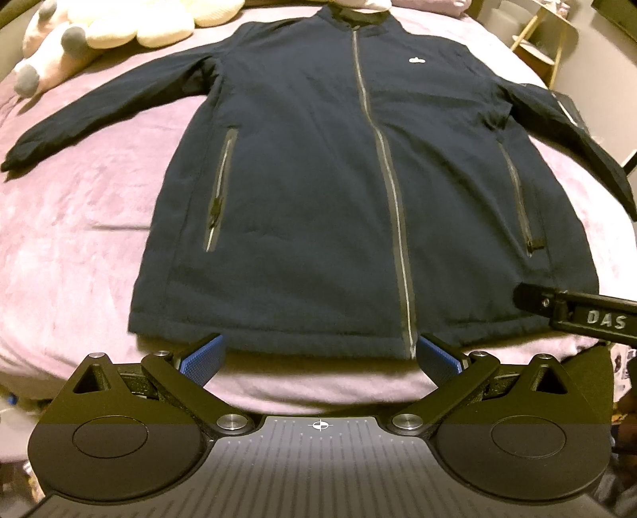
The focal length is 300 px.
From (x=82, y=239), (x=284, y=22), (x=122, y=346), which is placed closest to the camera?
(x=122, y=346)

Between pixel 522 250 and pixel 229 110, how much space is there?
1.329 ft

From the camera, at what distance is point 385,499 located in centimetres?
3.9

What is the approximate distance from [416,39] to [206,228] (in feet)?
1.875

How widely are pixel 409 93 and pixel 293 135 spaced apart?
20.8 cm

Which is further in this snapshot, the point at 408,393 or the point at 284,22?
the point at 284,22

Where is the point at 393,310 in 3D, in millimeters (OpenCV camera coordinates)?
(67, 42, 261)

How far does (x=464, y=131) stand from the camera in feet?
1.154

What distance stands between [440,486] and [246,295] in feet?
0.783

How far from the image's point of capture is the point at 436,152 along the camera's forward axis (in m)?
0.319

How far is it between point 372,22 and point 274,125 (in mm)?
439

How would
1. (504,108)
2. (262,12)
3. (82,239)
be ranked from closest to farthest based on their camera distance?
1. (82,239)
2. (504,108)
3. (262,12)

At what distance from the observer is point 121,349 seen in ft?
0.819

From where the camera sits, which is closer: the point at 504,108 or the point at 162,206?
the point at 162,206

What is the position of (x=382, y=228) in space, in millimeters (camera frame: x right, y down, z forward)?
(61, -35, 285)

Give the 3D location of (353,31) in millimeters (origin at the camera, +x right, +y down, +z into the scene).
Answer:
(71, -487, 478)

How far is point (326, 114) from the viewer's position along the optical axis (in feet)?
1.145

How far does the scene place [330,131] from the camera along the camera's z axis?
1.094 ft

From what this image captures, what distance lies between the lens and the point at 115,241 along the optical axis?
0.291m

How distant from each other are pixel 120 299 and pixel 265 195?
0.641 feet

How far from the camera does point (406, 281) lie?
0.269 m

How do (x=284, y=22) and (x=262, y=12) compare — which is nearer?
(x=284, y=22)

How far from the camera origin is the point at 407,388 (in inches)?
10.03
